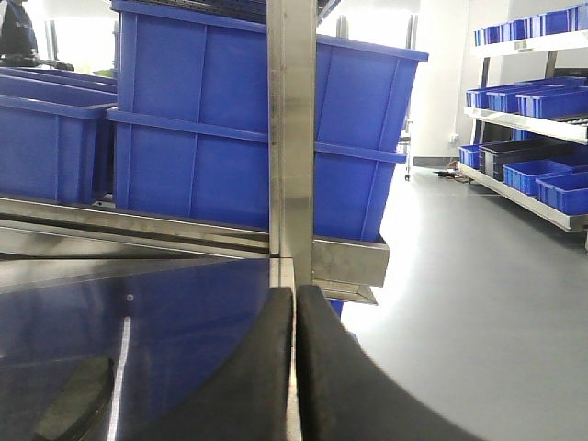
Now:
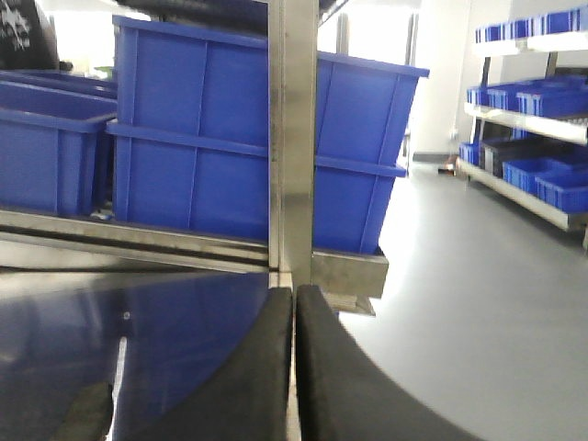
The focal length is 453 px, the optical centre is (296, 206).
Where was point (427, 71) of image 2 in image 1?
[426, 55]
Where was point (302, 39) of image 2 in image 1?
[301, 19]
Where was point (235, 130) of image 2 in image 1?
[235, 116]
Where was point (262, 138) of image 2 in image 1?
[261, 124]
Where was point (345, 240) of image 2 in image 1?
[347, 227]
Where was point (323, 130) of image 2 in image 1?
[323, 116]
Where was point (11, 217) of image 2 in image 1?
[11, 204]
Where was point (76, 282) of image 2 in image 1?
[78, 269]
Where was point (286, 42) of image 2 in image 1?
[285, 24]
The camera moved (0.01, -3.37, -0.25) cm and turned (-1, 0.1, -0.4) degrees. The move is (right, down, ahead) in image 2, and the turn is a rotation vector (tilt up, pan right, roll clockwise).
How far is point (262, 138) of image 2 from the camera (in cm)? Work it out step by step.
In image 1: (261, 124)
Lens distortion: small
Without the rotation = (261, 124) rotated by (1, -0.1, 0.4) degrees = (261, 116)
Shift in y = 116 - 138 = -22 px
Pixels from centre = 116 - 206 = -90 px
Depth = (focal length × move down - pixels from centre × move ahead) / shift = (453 × (-3.37) - (-90) × (-0.25)) / (-22) = (-1526.61 - 22.5) / (-22) = -1549.11 / (-22) = 70.4 cm
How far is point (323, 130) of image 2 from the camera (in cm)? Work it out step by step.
In image 1: (323, 116)
Lens distortion: small
Without the rotation = (323, 116) rotated by (1, -0.1, 0.4) degrees = (323, 108)
Shift in y = 108 - 130 = -22 px
Pixels from centre = 108 - 206 = -98 px
Depth = (focal length × move down - pixels from centre × move ahead) / shift = (453 × (-3.37) - (-98) × (-0.25)) / (-22) = (-1526.61 - 24.5) / (-22) = -1551.11 / (-22) = 70.5 cm
